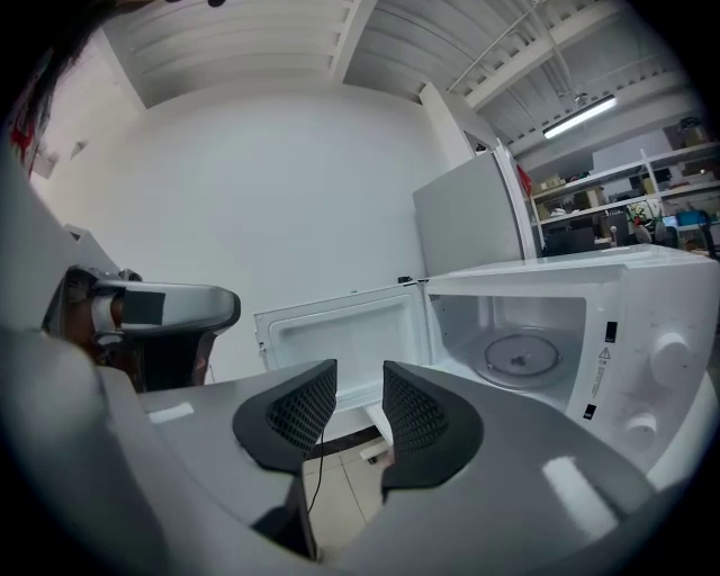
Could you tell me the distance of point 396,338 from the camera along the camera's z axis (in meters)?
0.344

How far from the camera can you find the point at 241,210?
70.0 cm

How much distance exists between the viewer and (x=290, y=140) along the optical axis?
0.785m

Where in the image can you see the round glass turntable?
(522, 353)

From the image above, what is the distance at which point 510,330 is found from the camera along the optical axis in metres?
0.372

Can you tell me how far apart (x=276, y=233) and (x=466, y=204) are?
0.878 meters

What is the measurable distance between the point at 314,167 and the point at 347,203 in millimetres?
286

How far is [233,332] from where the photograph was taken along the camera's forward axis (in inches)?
25.73

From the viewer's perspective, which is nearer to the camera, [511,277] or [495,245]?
[511,277]

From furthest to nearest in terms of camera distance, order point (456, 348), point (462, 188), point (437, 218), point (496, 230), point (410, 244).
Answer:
point (410, 244) > point (437, 218) > point (462, 188) > point (496, 230) > point (456, 348)

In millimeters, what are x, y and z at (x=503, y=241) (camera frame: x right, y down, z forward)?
(556, -165, 531)

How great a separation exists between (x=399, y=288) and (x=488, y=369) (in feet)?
0.833

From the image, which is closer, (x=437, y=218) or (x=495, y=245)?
(x=495, y=245)

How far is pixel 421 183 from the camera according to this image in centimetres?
103.7

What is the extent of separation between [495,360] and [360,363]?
0.980 feet

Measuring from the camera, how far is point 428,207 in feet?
2.617

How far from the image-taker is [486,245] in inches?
23.38

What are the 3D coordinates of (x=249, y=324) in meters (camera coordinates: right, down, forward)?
(-0.501, 0.185, 0.683)
